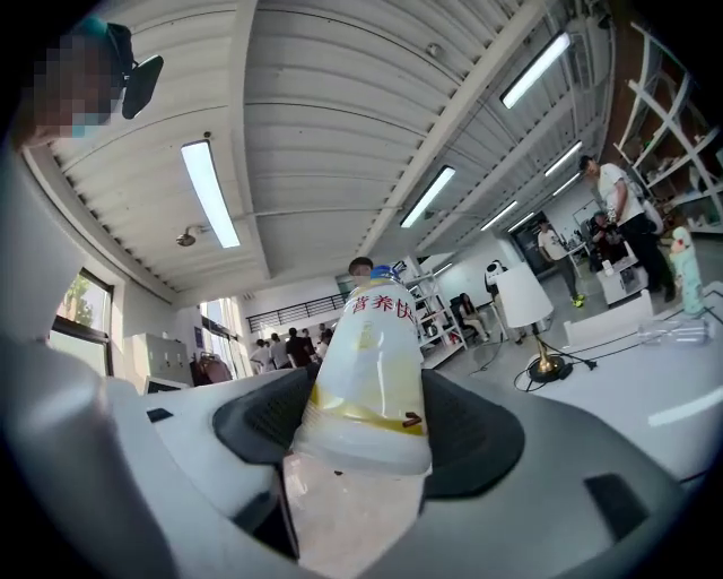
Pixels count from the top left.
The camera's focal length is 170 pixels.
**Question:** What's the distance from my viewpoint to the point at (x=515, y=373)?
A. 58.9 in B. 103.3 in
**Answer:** A

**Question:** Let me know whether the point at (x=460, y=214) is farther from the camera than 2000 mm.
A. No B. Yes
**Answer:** B

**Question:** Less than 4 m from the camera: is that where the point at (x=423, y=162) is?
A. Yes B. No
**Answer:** A

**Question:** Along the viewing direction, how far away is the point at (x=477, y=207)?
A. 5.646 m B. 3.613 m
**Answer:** B

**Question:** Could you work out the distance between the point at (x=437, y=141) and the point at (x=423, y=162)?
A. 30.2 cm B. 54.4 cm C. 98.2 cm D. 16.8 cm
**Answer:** A

